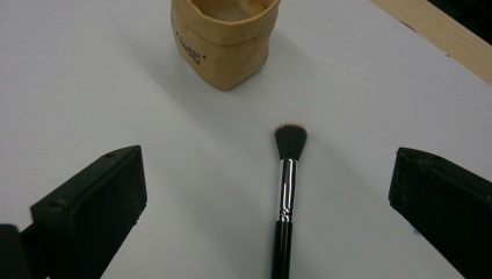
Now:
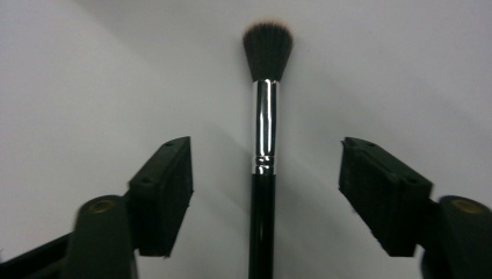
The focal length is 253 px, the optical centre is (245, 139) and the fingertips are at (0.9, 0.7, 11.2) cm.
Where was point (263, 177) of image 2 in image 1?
[284, 224]
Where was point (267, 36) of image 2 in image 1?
[292, 131]
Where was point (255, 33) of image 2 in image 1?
[285, 129]
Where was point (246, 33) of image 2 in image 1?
[278, 129]
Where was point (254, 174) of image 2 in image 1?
[278, 221]
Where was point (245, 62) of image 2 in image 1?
[275, 147]
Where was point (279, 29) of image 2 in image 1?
[300, 128]
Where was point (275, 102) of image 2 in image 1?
[295, 174]
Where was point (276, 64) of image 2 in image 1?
[297, 150]
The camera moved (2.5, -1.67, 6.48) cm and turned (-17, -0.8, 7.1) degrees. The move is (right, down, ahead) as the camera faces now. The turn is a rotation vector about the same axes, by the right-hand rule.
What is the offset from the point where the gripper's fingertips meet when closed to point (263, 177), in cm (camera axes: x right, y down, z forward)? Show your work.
Same point in image 1: (284, 224)
Lens distortion: small
Corrected for the turn = (284, 224) rotated by (17, 0.8, -7.1) degrees = (291, 141)
Parallax in y = 141 - 177 = -36 px
Pixels from centre = 141 - 139 = 2 px
Depth = (focal length × move down - pixels from centre × move ahead) / parallax = (253 × (-1.67) - 2 × 6.48) / (-36) = (-422.51 - 12.96) / (-36) = -435.47 / (-36) = 12.1 cm
Right of the camera = (x - centre x) × depth / focal length = (263 - 245) × 12.1 / 253 = 0.9 cm
Down from the camera = (y - centre y) × depth / focal length = (177 - 139) × 12.1 / 253 = 1.8 cm
From the fingertips = (right, down, depth) - fingertips = (0.9, 1.8, 12.1) - (0.9, 0.7, 11.2) = (0.0, 1.1, 0.9) cm
Between the fingers? maybe
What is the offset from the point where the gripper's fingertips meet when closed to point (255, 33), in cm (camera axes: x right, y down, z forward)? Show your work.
Same point in image 1: (285, 129)
Lens distortion: small
Corrected for the turn = (285, 129) rotated by (17, 0.8, -7.1) degrees = (285, 45)
Parallax in x = 285 - 255 = 30 px
Pixels from centre = 285 - 245 = 40 px
Depth = (focal length × move right - pixels from centre × move ahead) / parallax = (253 × 2.5 - 40 × 6.48) / 30 = (632.5 - 259.2) / 30 = 373.3 / 30 = 12.4 cm
Right of the camera = (x - centre x) × depth / focal length = (255 - 245) × 12.4 / 253 = 0.5 cm
Down from the camera = (y - centre y) × depth / focal length = (33 - 139) × 12.4 / 253 = -5.2 cm
From the fingertips = (right, down, depth) - fingertips = (0.5, -5.2, 12.4) - (0.9, 0.7, 11.2) = (-0.4, -5.9, 1.2) cm
Between the fingers? no
